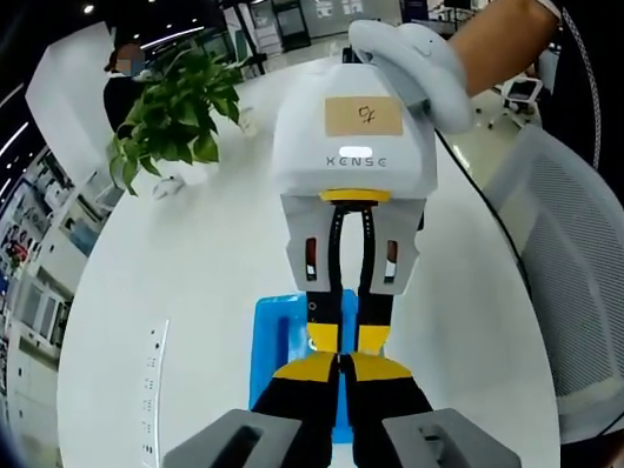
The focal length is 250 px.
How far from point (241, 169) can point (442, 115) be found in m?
0.590

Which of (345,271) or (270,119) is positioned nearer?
(345,271)

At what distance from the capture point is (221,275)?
40.6 cm

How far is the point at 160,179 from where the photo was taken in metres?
0.634

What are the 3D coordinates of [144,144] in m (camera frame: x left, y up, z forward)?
(0.414, 0.218, 0.476)

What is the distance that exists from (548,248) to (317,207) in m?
0.356

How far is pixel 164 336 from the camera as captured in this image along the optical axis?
35.7cm

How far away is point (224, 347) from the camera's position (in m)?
0.320

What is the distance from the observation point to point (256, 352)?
0.253 meters

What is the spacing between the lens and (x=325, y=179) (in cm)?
8.0

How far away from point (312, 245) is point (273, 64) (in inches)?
212.32

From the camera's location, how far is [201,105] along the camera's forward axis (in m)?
0.463

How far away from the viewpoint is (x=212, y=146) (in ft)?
1.679

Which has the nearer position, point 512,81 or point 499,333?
point 499,333

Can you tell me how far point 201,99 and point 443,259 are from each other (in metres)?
0.575

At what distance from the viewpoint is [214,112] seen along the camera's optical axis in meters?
1.081

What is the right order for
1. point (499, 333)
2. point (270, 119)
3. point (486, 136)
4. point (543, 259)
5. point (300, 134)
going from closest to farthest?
point (300, 134)
point (499, 333)
point (543, 259)
point (270, 119)
point (486, 136)

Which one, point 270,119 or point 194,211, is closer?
point 194,211

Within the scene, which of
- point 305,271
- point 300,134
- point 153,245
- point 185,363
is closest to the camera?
point 300,134

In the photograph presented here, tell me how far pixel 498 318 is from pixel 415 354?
0.119 meters

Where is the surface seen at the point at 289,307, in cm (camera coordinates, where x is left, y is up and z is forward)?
(3.0, -9.1, 29.9)

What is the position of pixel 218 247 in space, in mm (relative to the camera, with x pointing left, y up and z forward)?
(179, -25, 451)

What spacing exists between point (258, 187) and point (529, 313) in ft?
1.789
